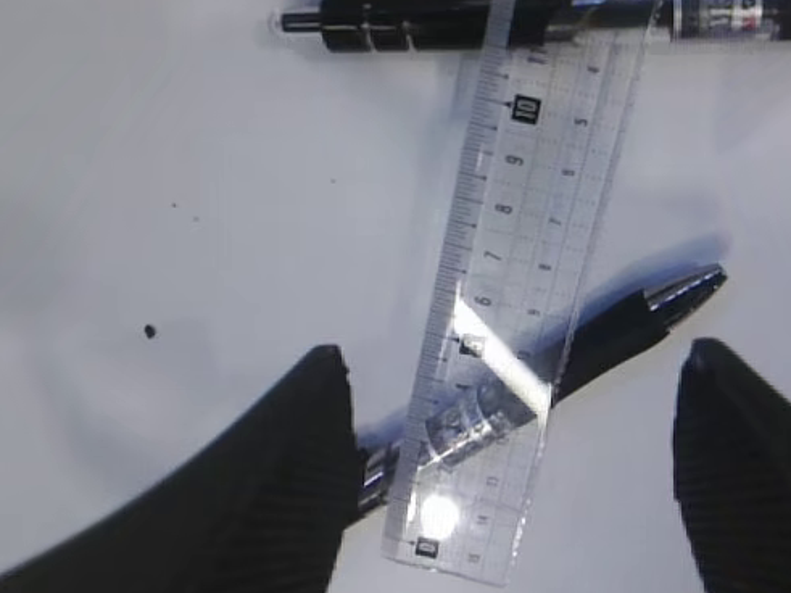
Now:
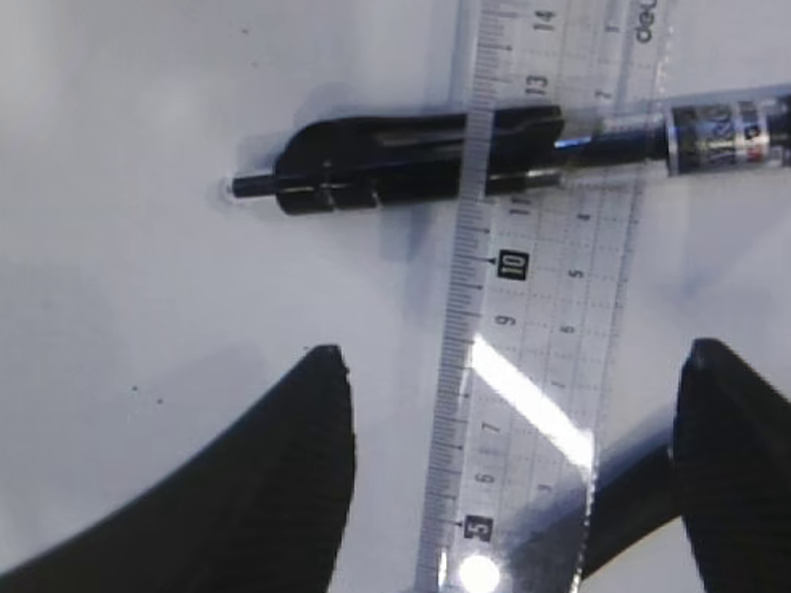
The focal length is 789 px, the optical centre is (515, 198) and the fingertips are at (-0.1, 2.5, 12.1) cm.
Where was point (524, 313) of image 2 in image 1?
[531, 155]
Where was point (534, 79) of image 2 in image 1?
out of view
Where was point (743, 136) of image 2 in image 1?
[740, 6]
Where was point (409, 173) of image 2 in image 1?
[441, 20]
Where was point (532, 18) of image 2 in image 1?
out of view
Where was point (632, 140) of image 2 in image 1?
[642, 5]
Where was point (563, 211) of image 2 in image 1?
[575, 63]
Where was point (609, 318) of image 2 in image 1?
[607, 164]
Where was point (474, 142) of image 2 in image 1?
out of view
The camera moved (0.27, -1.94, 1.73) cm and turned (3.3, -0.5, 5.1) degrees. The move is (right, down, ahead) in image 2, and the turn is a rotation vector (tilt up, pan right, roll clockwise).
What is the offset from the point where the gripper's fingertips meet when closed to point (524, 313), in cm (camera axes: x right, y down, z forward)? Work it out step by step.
In image 1: (531, 155)
Lens distortion: small
Corrected for the turn = (531, 155) rotated by (-3.3, 0.5, -5.1) degrees = (536, 199)
Disparity in y = 199 - 313 = -114 px
Pixels from centre = 199 - 198 = 1 px
Depth = (focal length · move down - pixels from centre · move ahead) / disparity = (789 · (-1.94) - 1 · 1.73) / (-114) = (-1530.66 - 1.73) / (-114) = -1532.39 / (-114) = 13.4 cm
Right of the camera = (x - centre x) · depth / focal length = (524 - 515) · 13.4 / 789 = 0.2 cm
Down from the camera = (y - centre y) · depth / focal length = (313 - 198) · 13.4 / 789 = 2.0 cm
Offset = (right, down, depth) - fingertips = (0.2, 2.0, 13.4) - (-0.1, 2.5, 12.1) = (0.3, -0.5, 1.3) cm
Would the fingertips close on that exact spot? maybe
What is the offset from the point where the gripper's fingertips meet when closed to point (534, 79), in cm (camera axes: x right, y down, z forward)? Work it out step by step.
In image 1: out of view, so can't triangulate
Depth ≈ 12.6 cm
Right of the camera = (x - centre x) · depth / focal length = (534 - 515) · 12.6 / 789 = 0.3 cm
Down from the camera = (y - centre y) · depth / focal length = (79 - 198) · 12.6 / 789 = -1.9 cm
Offset = (right, down, depth) - fingertips = (0.3, -1.9, 12.6) - (-0.1, 2.5, 12.1) = (0.4, -4.4, 0.5) cm
Would the fingertips close on that exact spot? no
